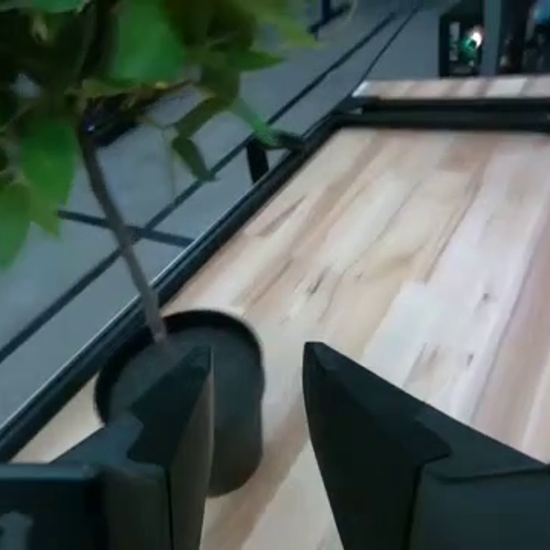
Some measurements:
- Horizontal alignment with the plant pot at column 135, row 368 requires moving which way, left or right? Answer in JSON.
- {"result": "left"}
